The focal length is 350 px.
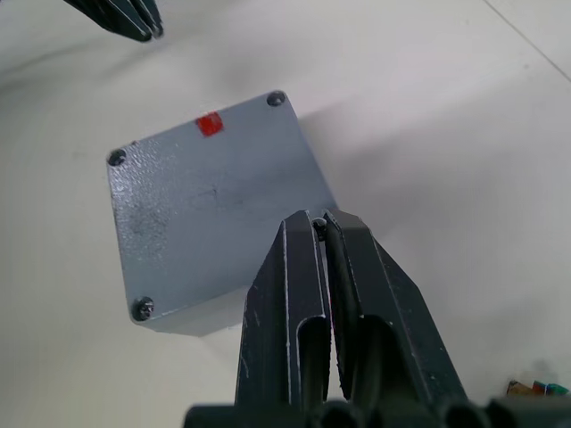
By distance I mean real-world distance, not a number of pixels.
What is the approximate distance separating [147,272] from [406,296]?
3.48 inches

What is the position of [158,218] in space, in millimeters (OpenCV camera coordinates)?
(-46, 3, 129)

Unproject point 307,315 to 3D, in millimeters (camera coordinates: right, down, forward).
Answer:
(4, 18, 61)

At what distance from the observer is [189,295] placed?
114 mm

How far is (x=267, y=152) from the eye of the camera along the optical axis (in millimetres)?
135

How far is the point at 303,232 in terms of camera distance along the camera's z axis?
3.12 inches

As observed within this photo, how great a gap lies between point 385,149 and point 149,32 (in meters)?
0.128

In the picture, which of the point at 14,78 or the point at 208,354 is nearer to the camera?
the point at 208,354

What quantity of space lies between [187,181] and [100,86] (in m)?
0.161

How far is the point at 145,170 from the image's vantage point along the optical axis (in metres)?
0.138

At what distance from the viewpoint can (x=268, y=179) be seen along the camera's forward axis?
0.129 m

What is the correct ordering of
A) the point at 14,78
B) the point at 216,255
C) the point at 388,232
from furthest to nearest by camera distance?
the point at 14,78 → the point at 388,232 → the point at 216,255

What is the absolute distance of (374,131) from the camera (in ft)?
0.655

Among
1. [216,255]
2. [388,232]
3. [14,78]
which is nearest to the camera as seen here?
[216,255]

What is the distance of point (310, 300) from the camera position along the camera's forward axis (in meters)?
0.063

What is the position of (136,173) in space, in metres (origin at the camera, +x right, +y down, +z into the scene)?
(-0.058, -0.014, 0.138)

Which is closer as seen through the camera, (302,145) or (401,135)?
(302,145)

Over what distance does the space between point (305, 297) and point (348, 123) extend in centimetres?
15.9

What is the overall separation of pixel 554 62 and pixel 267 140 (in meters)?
0.195

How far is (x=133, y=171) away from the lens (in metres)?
0.138

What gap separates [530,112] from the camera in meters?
0.195

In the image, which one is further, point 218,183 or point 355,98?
point 355,98

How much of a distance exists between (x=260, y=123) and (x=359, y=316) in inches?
3.88
